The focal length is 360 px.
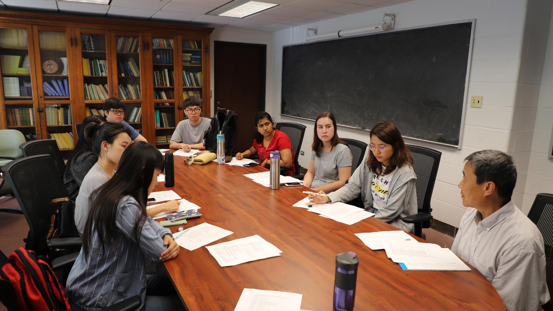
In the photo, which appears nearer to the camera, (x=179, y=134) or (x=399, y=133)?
(x=399, y=133)

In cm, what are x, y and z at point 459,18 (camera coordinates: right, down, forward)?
(170, -127, 335)

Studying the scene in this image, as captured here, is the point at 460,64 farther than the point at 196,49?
No

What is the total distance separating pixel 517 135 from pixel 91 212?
3.26 m

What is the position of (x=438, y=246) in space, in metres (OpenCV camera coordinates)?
(0.73, 0.41, 1.63)

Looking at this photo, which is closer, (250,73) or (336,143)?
(336,143)

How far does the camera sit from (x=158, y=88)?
5449mm

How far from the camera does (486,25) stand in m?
3.15

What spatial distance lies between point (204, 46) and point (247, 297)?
493 cm

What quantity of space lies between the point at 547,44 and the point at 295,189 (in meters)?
2.47

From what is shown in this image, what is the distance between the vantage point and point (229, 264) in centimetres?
144

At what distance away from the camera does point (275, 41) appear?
20.6 ft

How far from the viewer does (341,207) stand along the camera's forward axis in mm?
2158

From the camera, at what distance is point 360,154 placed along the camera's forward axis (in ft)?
9.58

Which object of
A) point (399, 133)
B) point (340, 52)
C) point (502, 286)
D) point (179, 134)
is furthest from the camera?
point (340, 52)

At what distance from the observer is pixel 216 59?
605 centimetres

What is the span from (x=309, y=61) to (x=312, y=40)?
31 cm

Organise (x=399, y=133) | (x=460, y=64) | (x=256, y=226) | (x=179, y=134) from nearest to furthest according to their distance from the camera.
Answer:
(x=256, y=226)
(x=399, y=133)
(x=460, y=64)
(x=179, y=134)

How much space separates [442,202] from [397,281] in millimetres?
2623

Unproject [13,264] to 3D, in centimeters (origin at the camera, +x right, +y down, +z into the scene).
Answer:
(-81, 34, 112)

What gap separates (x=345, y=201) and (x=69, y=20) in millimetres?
4396

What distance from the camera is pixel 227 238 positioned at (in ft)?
5.57

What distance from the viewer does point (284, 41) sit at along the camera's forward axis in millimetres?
6027
